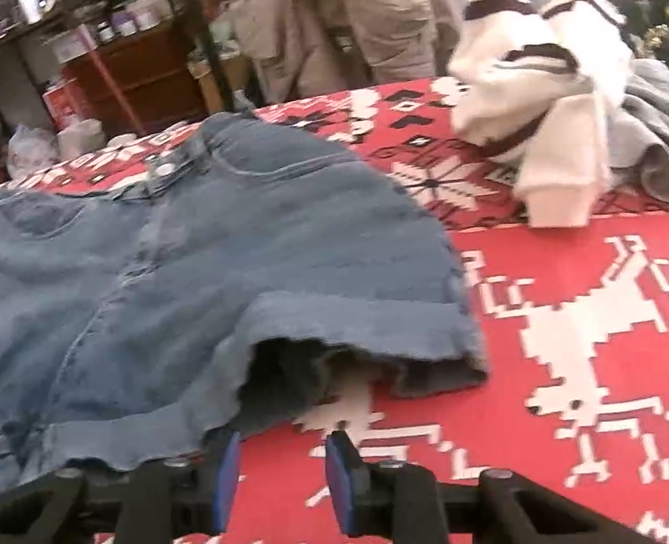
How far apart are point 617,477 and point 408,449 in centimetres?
9.9

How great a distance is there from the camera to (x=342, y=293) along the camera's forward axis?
278 mm

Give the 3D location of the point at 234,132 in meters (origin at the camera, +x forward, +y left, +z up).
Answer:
(0.404, 0.083, 0.120)

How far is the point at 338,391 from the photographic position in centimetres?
24.6

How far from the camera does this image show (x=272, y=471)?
8.54 inches

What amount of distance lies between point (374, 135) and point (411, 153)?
0.187ft

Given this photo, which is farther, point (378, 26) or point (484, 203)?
point (378, 26)

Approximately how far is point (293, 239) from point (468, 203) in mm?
127

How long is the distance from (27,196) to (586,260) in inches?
19.51

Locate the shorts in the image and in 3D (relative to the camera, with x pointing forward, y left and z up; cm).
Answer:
[166, 282], at (32.5, 11.5, -0.6)

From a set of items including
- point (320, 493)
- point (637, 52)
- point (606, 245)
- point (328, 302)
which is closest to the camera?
point (320, 493)

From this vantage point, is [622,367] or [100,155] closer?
[622,367]

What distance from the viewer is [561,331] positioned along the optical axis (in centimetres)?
24.4

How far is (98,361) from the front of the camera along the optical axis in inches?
10.96

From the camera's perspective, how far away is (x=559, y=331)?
0.801ft

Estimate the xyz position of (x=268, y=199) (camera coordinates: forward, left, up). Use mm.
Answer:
(365, 49, 55)

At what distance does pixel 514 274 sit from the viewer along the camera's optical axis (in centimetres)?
28.3

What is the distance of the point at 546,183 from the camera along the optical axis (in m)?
0.289
